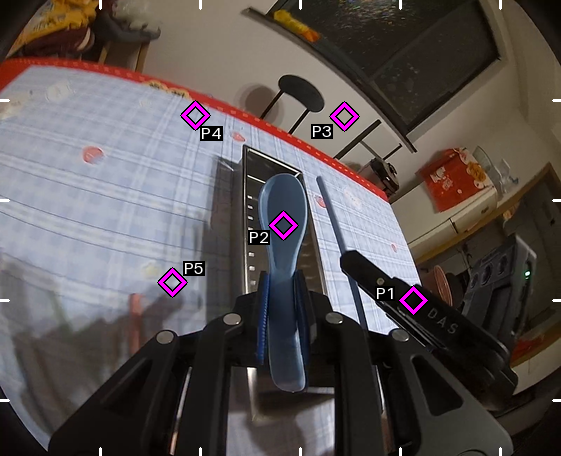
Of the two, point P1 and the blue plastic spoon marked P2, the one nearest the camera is point P1.
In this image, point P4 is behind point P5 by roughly 12.6 centimeters.
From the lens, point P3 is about 118.2 centimeters away.
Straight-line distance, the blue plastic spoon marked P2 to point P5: 10.7 centimeters.
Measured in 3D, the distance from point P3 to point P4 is 115.4 centimeters.
